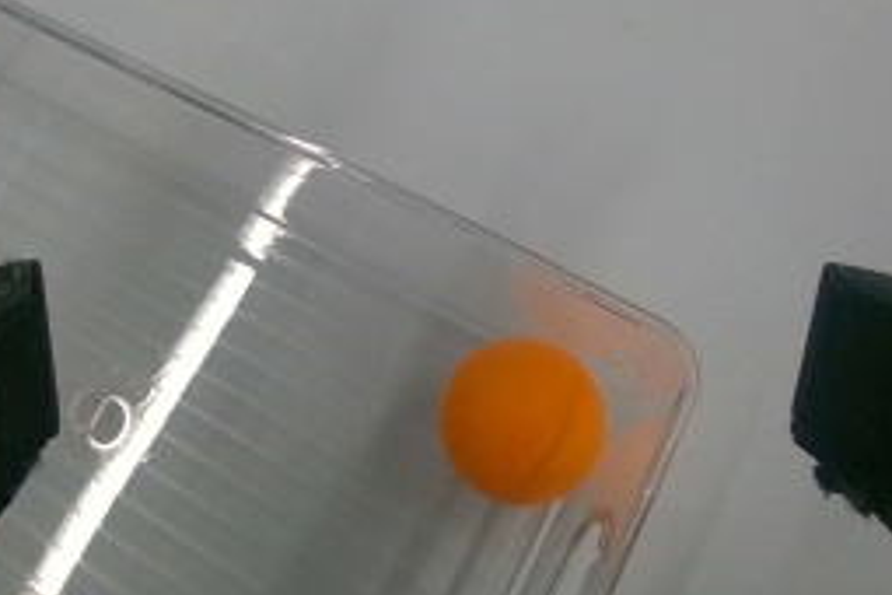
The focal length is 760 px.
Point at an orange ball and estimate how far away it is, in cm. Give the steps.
Position in the image: (519, 404)
Edge pixels: (442, 421), (603, 421)
Span in the image = 603 - 442 = 161 px
True span ≈ 3.8 cm
Depth = focal length * true span / span in the image = 760 * 3.8 / 161 = 17.9 cm
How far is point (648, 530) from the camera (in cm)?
20.4
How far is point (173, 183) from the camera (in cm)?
25.1
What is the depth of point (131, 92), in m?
0.26
